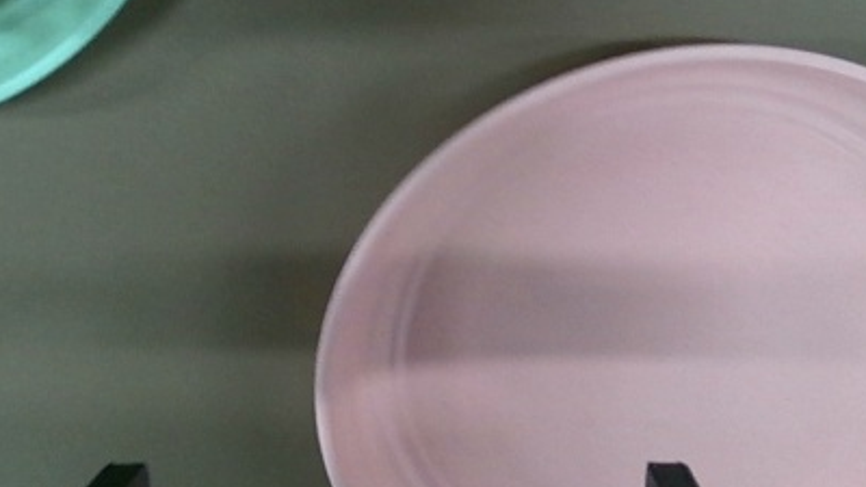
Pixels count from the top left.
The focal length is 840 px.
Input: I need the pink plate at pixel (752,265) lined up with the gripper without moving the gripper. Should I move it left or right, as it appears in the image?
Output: left
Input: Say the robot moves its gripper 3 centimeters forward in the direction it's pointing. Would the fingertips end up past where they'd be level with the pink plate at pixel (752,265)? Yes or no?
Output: No.
